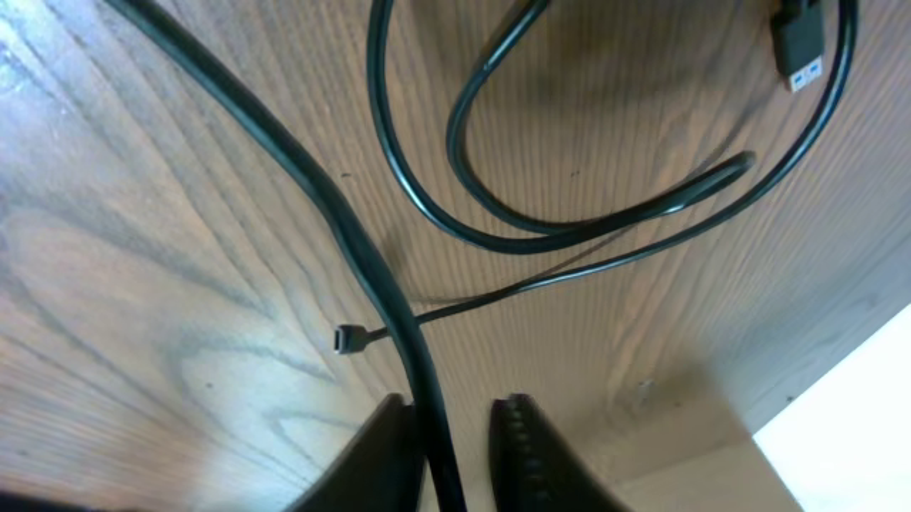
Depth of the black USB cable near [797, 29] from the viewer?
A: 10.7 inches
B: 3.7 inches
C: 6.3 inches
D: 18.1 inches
C: 6.3 inches
